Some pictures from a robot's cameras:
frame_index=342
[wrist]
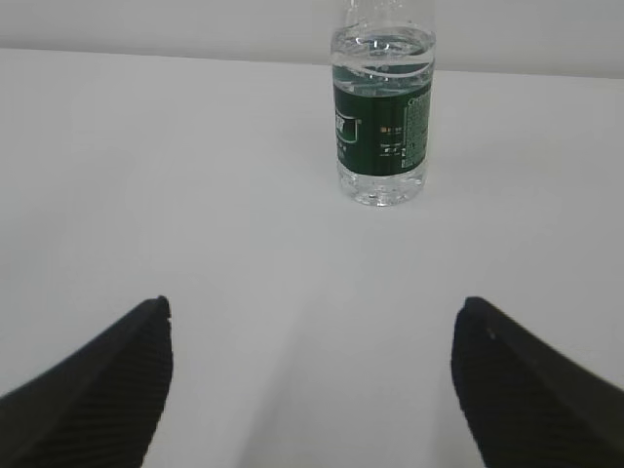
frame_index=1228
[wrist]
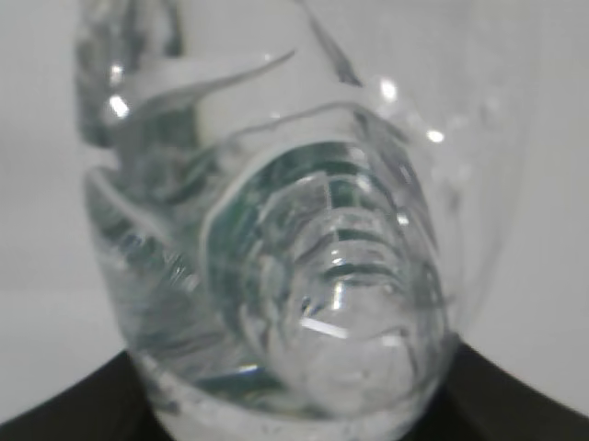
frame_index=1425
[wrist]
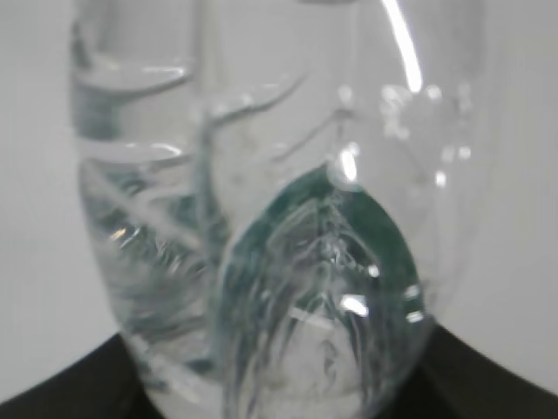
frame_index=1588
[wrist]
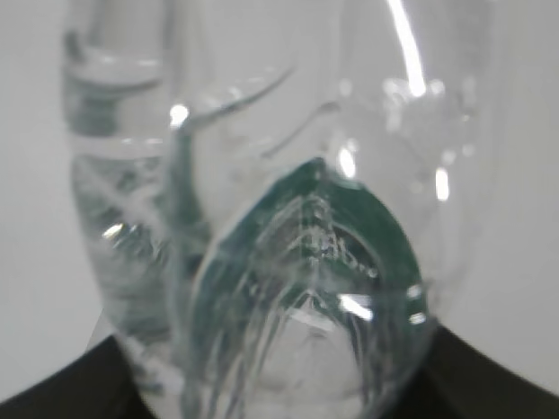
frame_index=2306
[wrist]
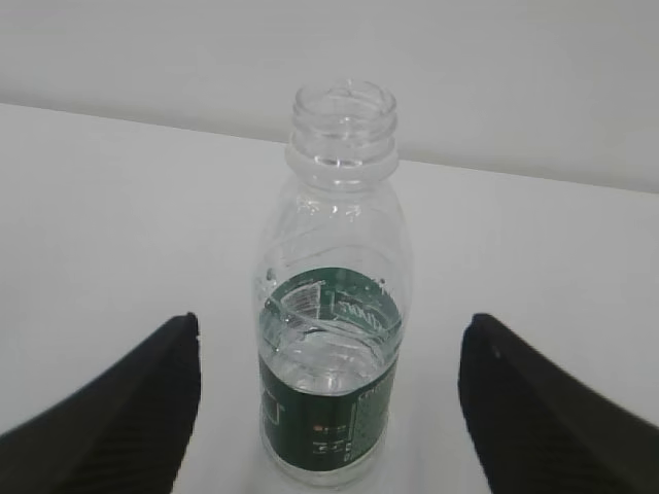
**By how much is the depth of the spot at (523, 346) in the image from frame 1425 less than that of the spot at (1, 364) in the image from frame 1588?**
0.15 meters

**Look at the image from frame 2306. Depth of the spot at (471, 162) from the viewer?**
0.47 meters

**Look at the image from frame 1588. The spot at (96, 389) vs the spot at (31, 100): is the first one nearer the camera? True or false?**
true

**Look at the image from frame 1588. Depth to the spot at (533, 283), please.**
0.32 meters

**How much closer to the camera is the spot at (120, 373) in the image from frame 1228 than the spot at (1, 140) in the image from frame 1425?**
0.31 meters

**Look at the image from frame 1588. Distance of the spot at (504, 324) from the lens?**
0.34 meters

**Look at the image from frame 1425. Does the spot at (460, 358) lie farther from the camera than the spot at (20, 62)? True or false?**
false

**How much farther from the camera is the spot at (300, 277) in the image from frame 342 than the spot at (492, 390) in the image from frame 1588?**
0.21 meters

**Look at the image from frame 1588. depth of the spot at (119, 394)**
0.07 meters

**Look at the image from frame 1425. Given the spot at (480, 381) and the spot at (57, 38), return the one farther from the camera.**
the spot at (57, 38)

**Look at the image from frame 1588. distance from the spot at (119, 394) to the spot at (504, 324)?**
0.34 meters

